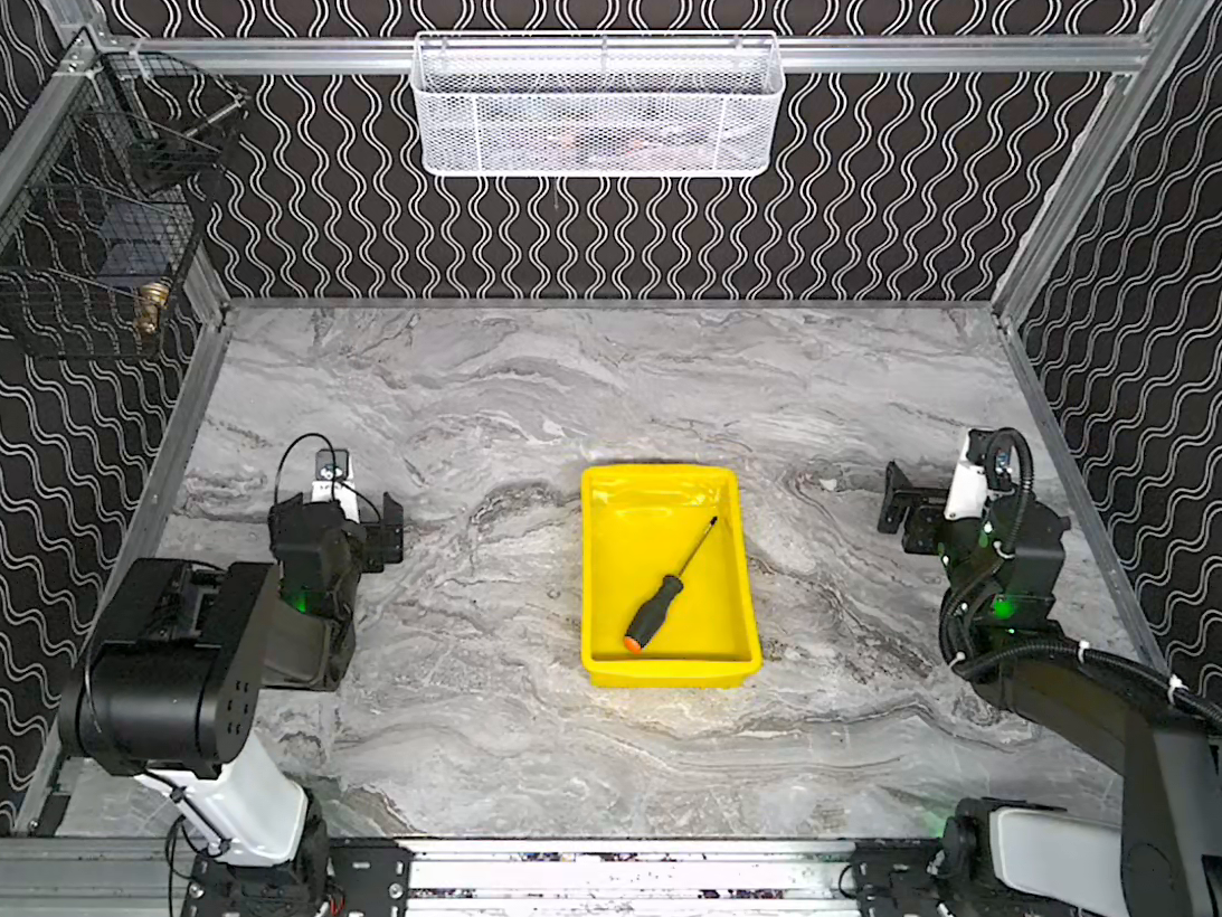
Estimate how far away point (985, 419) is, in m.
1.119
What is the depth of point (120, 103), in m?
0.966
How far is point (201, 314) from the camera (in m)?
1.246
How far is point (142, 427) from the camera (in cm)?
108.3
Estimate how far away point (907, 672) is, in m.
0.892
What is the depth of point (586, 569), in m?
0.885
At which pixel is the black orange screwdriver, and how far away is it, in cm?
(647, 621), 90.1 cm
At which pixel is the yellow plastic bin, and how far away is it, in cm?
(666, 591), 93.3 cm
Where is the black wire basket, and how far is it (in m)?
(92, 252), 0.953 m
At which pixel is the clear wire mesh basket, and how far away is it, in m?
(541, 93), 0.608 m
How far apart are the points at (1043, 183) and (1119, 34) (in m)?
0.204
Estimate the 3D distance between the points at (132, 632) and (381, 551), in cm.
39.3
